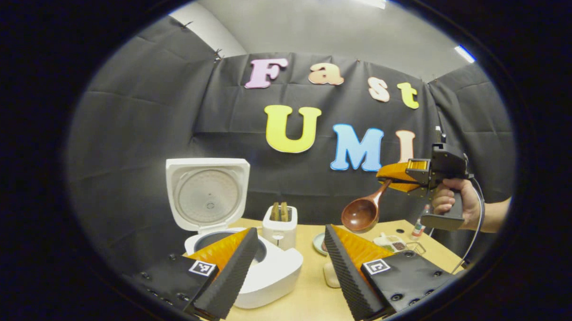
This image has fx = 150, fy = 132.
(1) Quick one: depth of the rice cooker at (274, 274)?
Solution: 23.4 cm
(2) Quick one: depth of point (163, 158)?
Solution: 68.4 cm
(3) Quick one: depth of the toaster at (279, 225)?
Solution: 53.6 cm
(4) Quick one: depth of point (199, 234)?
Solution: 38.7 cm
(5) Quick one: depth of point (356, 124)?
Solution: 89.3 cm
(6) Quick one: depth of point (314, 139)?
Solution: 92.0 cm
